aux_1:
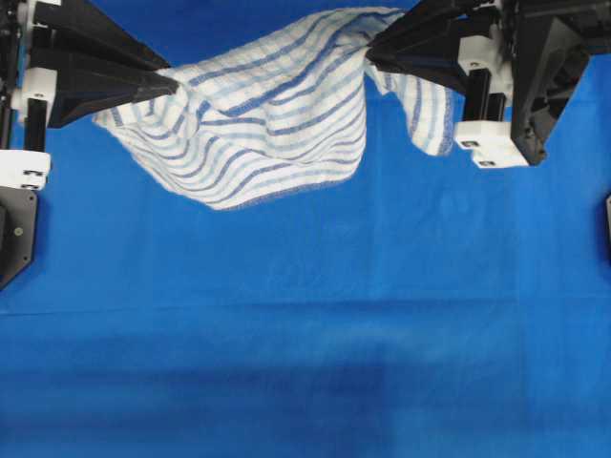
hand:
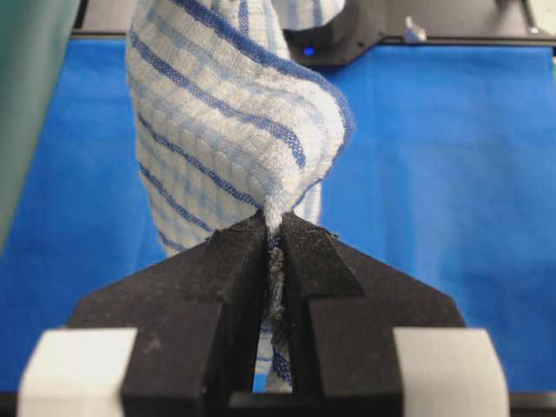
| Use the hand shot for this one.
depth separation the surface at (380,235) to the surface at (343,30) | 133 millimetres |
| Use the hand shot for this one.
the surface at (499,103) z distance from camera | 725 millimetres |
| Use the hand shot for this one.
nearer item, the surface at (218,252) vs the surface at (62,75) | The surface at (218,252) |
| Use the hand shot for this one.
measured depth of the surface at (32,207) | 650 millimetres |
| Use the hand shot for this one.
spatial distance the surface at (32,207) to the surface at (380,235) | 406 millimetres |
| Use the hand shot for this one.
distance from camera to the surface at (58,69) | 753 millimetres |
